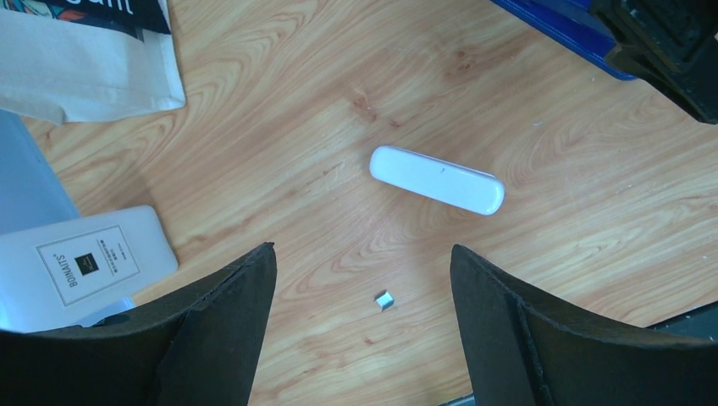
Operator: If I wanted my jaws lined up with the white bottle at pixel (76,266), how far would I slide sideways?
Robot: It's 21.8 cm to the left.
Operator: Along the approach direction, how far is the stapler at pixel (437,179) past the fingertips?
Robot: About 10.8 cm along the axis.
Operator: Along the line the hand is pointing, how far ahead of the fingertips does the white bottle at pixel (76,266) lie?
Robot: 5.6 cm or so.
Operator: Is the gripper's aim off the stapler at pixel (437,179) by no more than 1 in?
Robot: No
